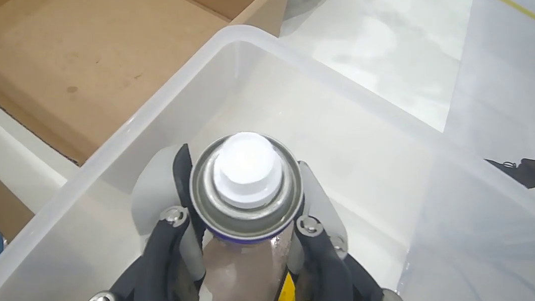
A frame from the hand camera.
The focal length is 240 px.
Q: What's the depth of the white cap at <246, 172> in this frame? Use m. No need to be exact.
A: It's 0.09 metres away.
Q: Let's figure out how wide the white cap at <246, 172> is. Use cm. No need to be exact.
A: 3 centimetres
